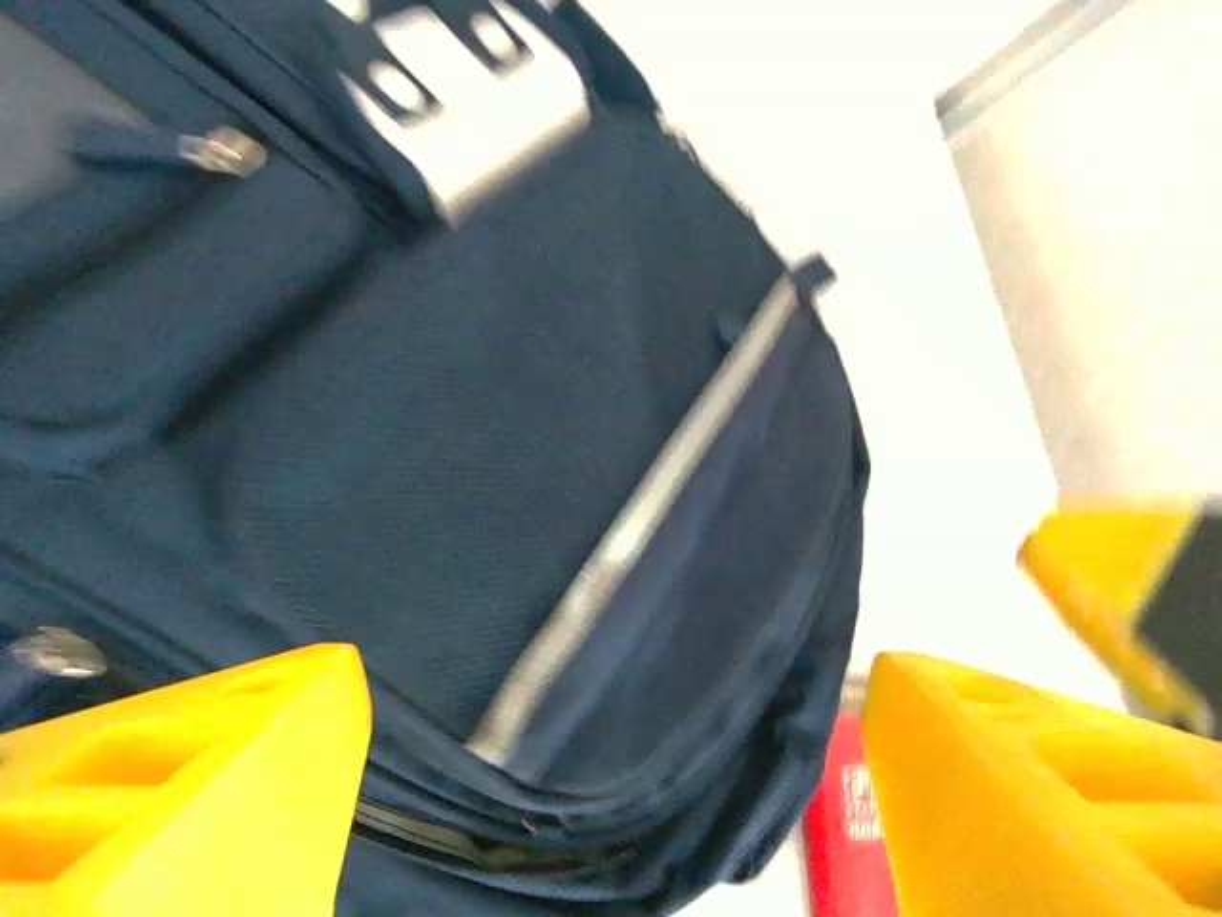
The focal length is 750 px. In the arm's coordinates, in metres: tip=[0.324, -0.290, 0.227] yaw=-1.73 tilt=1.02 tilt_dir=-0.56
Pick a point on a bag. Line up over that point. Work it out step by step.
Bag: pixel (480, 423)
Spot straight below the gripper: (384, 716)
Offset right in the picture ≈ 0.018 m
Offset up in the picture ≈ 0.082 m
Picture right, in the arm's axes = (cos(yaw), sin(yaw)) = (cos(-1.73), sin(-1.73)) = (-0.159, -0.987)
Picture up, in the arm's axes = (-sin(yaw), cos(yaw)) = (0.987, -0.159)
Move = offset right × picture right + offset up × picture up = 0.018 × (-0.159, -0.987) + 0.082 × (0.987, -0.159) = (0.078, -0.031) m
Target = tip + move = (0.324, -0.290) + (0.078, -0.031) = (0.402, -0.321) m
Distance to move = √(0.078² + (-0.031)²) = 0.084 m
Lined up before the move (within 0.02 m)? 0.084 ≥ 0.02, so no
